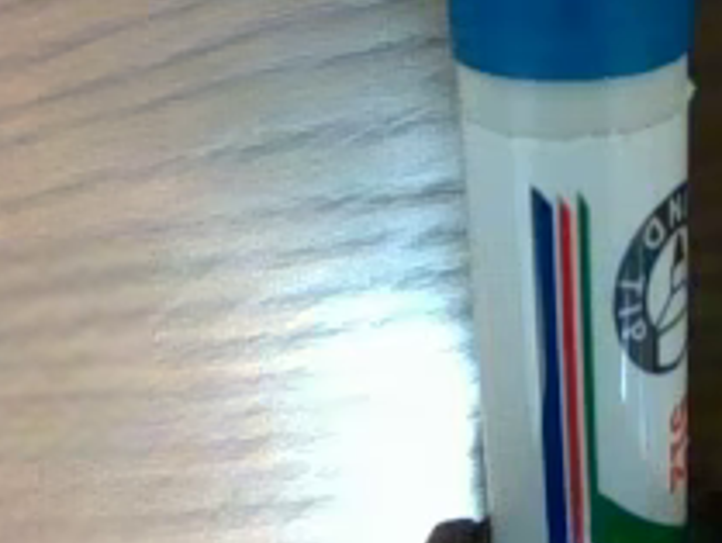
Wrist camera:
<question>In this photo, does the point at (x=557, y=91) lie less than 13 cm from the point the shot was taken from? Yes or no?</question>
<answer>yes</answer>
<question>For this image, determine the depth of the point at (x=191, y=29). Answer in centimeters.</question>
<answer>9.3 cm</answer>
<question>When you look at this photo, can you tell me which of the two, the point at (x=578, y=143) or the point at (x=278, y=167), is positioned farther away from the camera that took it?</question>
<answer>the point at (x=278, y=167)</answer>
